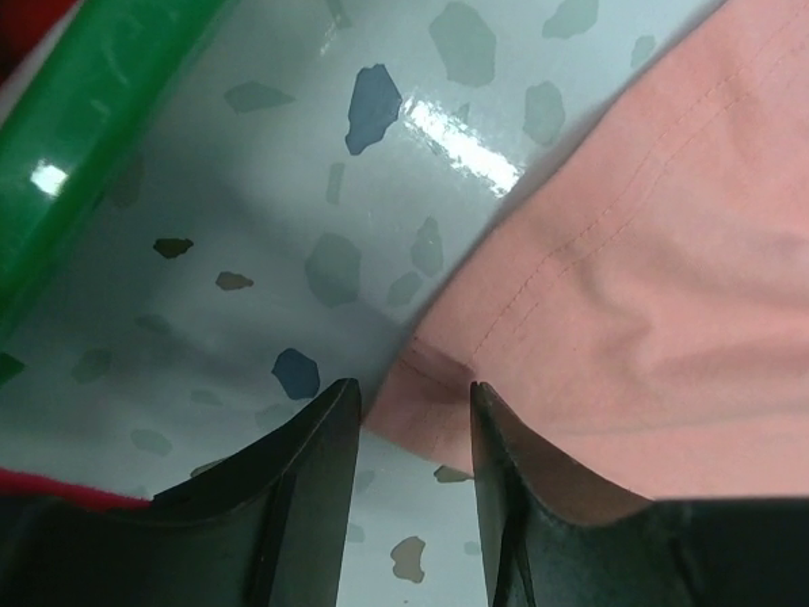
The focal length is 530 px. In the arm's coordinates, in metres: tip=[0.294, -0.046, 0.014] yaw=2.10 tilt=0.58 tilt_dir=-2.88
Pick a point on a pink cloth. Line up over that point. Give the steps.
Pink cloth: pixel (664, 313)
Spot straight below the gripper: (410, 383)
Error right in the picture ≈ 0.080 m
Error up in the picture ≈ 0.017 m
Picture right, in the arm's axes = (cos(yaw), sin(yaw)) = (cos(2.10), sin(2.10)) = (-0.505, 0.863)
Picture up, in the arm's axes = (-sin(yaw), cos(yaw)) = (-0.863, -0.505)
Move = error right × picture right + error up × picture up = 0.080 × (-0.505, 0.863) + 0.017 × (-0.863, -0.505) = (-0.055, 0.060) m
Goal = tip + move = (0.294, -0.046) + (-0.055, 0.060) = (0.239, 0.014) m
Length of the move = √((-0.055)² + 0.060²) = 0.081 m
Lined up to begin with (within 0.02 m)? 0.081 ≥ 0.02, so no
